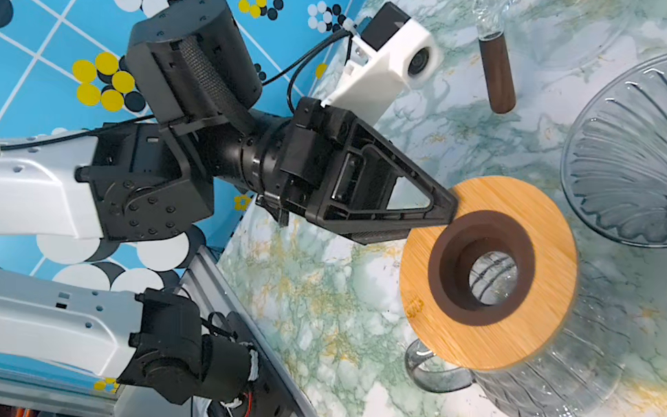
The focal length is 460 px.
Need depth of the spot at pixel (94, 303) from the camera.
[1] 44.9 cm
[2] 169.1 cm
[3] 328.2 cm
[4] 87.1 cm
[1] 44.9 cm
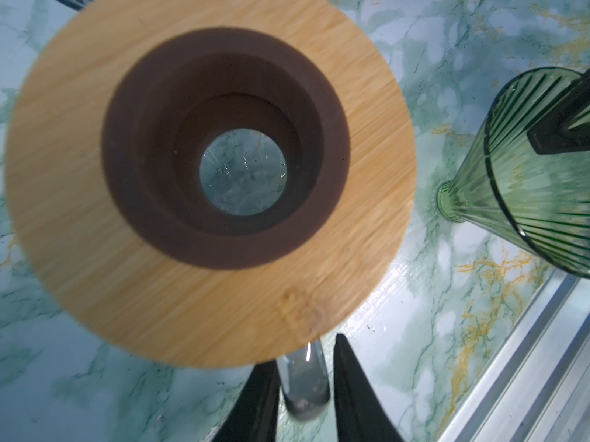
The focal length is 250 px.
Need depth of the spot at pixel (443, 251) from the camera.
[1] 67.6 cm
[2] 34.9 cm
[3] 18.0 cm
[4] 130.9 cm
[3] 18.0 cm
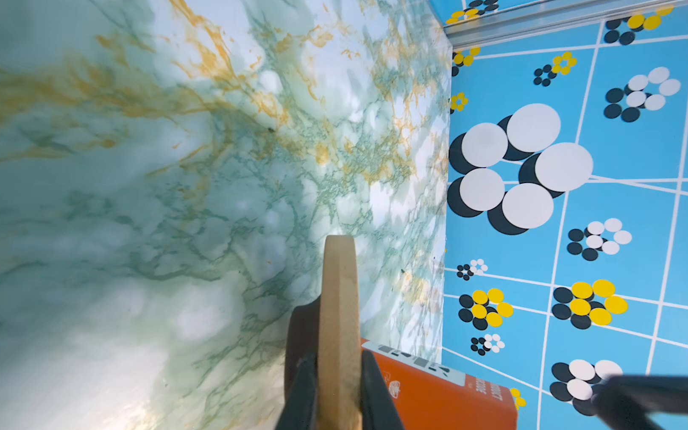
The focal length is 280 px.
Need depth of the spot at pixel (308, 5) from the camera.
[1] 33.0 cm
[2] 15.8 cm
[2] 15.8 cm
